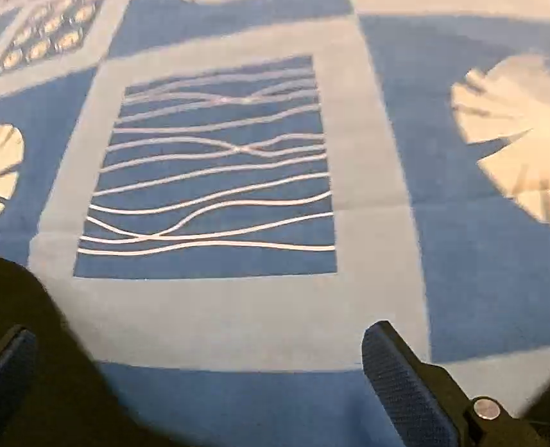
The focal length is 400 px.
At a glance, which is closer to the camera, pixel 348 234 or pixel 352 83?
pixel 348 234

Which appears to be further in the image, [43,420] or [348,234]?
[348,234]

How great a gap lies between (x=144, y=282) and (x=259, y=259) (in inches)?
2.39

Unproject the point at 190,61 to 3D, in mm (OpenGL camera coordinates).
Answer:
(-61, 122, -278)

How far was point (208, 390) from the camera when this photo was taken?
0.164 meters

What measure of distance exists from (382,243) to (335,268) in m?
0.026

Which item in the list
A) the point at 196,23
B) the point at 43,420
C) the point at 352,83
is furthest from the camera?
the point at 196,23

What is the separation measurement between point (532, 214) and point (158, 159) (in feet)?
0.716

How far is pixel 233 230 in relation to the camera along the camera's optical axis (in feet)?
0.661

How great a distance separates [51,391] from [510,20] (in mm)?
394

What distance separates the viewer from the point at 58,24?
14.66 inches

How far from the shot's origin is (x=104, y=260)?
8.08 inches

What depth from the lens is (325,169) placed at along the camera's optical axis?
0.210m

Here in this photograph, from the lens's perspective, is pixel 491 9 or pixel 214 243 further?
pixel 491 9

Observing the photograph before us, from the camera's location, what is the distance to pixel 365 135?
217mm

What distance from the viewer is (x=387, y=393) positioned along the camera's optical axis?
10.0 centimetres

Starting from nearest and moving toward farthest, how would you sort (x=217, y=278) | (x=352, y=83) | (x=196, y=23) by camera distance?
1. (x=217, y=278)
2. (x=352, y=83)
3. (x=196, y=23)

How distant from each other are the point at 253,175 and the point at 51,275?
0.433 feet

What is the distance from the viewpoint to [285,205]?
0.203m

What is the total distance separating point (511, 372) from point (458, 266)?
5.6 cm

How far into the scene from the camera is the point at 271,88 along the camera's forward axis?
247 millimetres

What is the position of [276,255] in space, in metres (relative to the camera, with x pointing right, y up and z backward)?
(0.001, -0.015, -0.191)

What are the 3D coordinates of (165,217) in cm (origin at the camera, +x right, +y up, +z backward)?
(-6.0, 0.3, -21.2)
